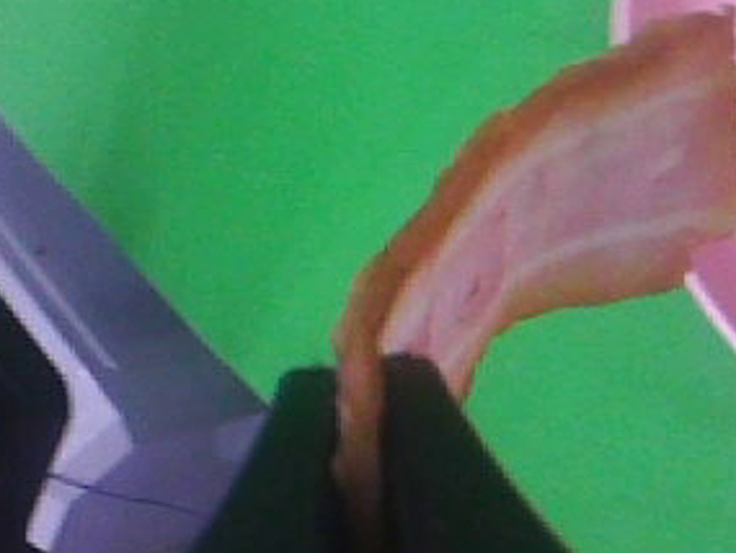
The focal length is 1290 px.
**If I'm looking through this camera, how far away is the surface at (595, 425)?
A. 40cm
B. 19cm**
A.

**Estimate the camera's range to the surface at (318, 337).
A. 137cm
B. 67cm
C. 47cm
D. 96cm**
C.

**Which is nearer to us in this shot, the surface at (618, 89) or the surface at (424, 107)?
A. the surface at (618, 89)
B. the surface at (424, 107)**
A.

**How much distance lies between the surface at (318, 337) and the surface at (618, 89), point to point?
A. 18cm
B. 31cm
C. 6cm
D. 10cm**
B.

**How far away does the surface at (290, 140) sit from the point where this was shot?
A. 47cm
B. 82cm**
A.

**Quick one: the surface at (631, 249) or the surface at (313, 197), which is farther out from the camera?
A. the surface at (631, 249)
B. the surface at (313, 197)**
B.

